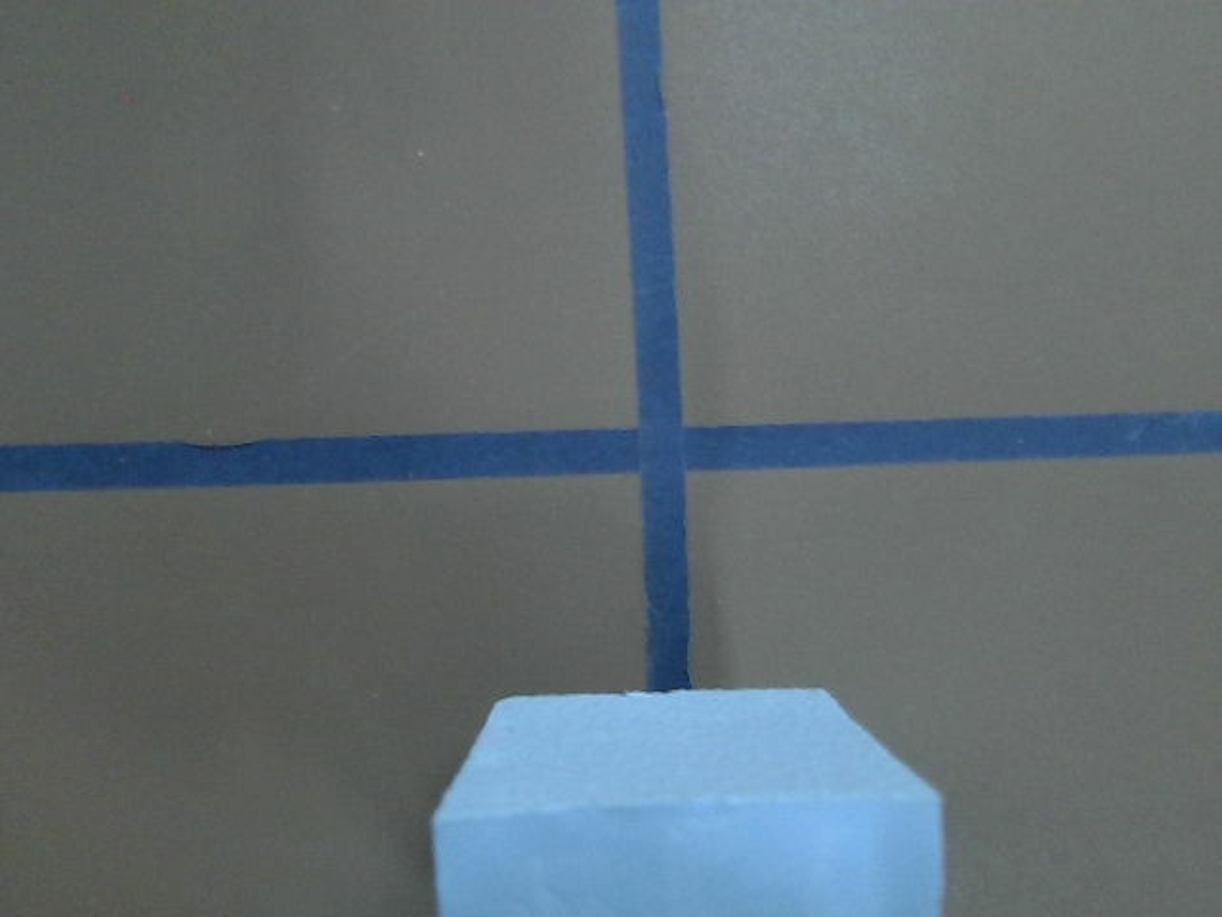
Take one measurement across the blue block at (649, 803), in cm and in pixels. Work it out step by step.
Actual span ≈ 5.7 cm
Opposite edges: (442, 803), (940, 803)
Apparent span = 940 - 442 = 498 px
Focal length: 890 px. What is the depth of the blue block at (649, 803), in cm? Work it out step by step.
Depth = focal length * actual span / apparent span = 890 * 5.7 / 498 = 10.2 cm
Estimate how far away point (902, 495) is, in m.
0.201
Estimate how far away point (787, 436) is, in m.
0.200
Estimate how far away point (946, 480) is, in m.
0.202
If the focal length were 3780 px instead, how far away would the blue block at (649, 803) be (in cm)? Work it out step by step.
Depth = focal length * actual span / apparent span = 3780 * 5.7 / 498 = 43.3 cm
